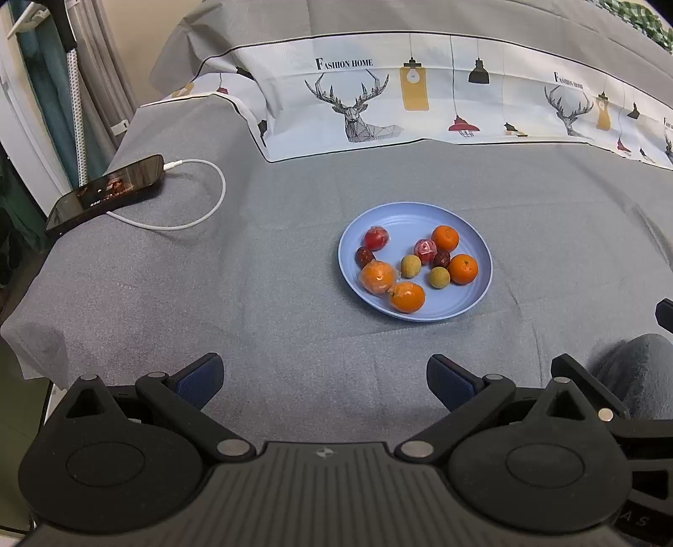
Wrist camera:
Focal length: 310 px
Estimate the camera's range to the spot at pixel column 492, row 245. -> approximately 40.7 cm
Tell me which of the spot at pixel column 149, row 316 and the spot at pixel column 178, row 407 sits nearer to the lens. -> the spot at pixel column 178, row 407
Work out how far the spot at pixel column 147, row 55 is from the camera's viewpoint. -> approximately 66.6 cm
